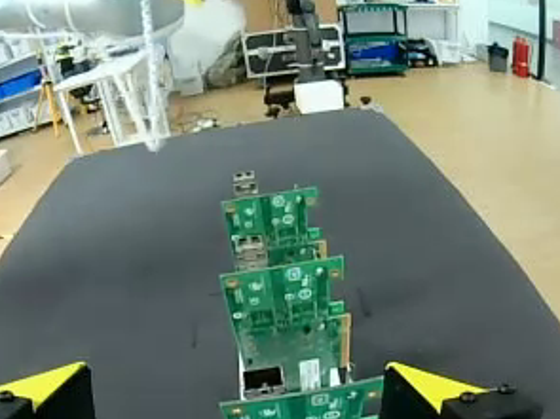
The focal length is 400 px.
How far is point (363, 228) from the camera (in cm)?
46.3
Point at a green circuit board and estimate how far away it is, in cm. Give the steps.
Position in the image: (270, 232)
Endpoints: (228, 236), (309, 223)
Apparent size = √((309 − 228)² + (236 − 223)²) = 82 px
Real size ≈ 5.7 cm
Depth = focal length × real size / apparent size = 400 × 5.7 / 82 = 27.8 cm
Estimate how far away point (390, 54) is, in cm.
361.8
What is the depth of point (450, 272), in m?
0.376
